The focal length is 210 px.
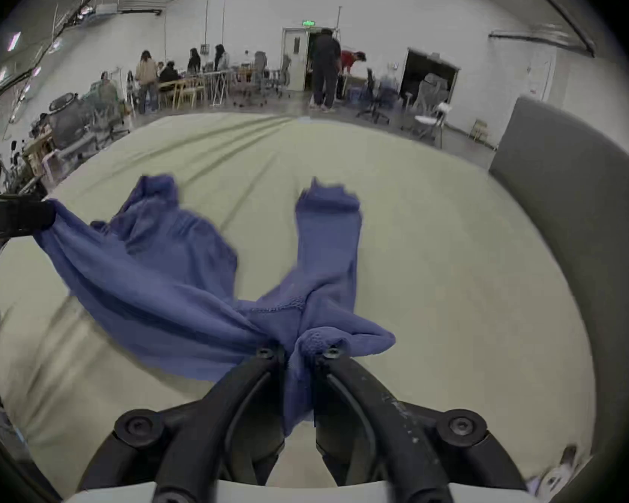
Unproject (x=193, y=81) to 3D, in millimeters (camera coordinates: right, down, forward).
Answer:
(-2505, -3603, 3034)

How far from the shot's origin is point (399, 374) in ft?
0.659

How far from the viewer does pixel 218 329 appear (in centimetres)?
18.6

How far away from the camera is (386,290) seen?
0.278m

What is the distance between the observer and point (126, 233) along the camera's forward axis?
0.269 meters

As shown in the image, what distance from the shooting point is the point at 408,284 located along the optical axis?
0.289 meters

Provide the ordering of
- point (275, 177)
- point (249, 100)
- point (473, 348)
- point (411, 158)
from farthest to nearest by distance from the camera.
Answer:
point (249, 100) → point (411, 158) → point (275, 177) → point (473, 348)

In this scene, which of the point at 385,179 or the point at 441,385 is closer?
the point at 441,385

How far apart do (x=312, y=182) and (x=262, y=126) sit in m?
0.491

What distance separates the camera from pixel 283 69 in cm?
368.3

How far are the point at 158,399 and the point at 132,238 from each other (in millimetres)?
248

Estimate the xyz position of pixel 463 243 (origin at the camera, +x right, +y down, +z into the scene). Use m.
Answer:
(0.309, -0.015, 0.372)

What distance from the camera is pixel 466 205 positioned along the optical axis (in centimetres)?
49.2

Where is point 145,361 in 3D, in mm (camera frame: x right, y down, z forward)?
(-183, 122, 164)

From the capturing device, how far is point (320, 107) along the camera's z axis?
352.7 cm

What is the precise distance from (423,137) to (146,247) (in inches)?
163.63

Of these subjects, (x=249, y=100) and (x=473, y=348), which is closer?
(x=473, y=348)

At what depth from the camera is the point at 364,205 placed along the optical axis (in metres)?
0.409

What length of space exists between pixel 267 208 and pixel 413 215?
0.293 m

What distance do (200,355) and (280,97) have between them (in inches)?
220.52

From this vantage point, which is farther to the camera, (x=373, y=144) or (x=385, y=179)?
(x=373, y=144)

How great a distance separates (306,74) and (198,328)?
7018 millimetres

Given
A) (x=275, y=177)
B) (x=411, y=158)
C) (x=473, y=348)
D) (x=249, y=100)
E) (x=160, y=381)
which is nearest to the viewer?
(x=160, y=381)
